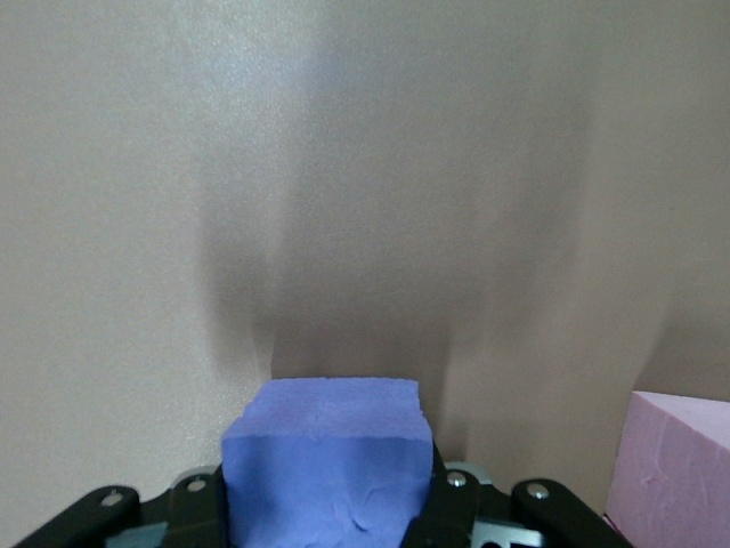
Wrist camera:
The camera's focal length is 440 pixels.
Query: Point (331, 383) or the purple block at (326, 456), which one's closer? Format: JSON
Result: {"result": "purple block at (326, 456)"}
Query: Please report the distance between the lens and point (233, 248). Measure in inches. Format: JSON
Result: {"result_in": 6.5}
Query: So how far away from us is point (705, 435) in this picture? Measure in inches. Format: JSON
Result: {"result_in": 6.1}
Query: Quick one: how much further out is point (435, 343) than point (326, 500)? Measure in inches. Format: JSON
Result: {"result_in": 2.8}
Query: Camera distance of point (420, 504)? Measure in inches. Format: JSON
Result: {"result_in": 4.3}
